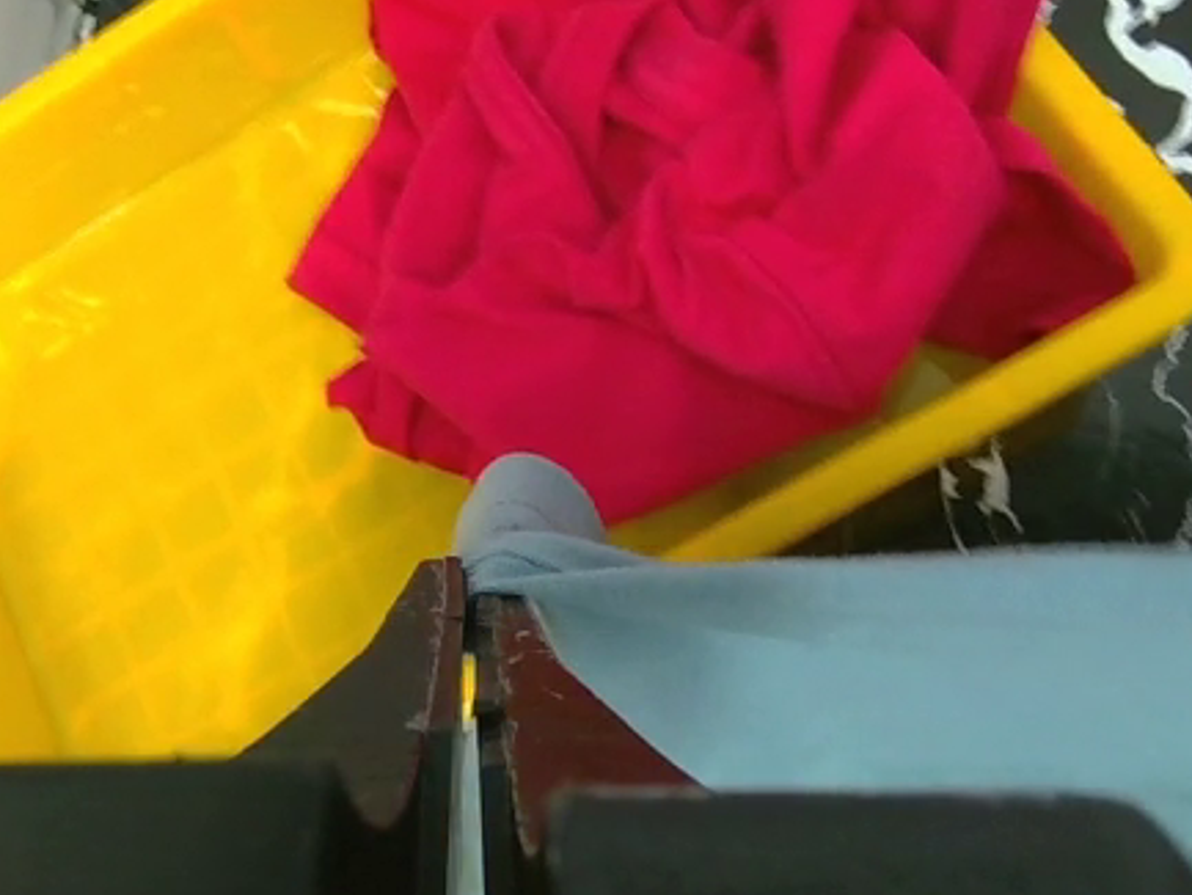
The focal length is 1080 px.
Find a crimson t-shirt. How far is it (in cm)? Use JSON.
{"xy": [733, 128], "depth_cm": 27.2}
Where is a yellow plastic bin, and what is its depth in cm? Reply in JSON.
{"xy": [72, 486], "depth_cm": 37.5}
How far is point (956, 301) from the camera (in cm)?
29.4
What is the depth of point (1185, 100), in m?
0.32
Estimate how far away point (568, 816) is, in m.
0.03
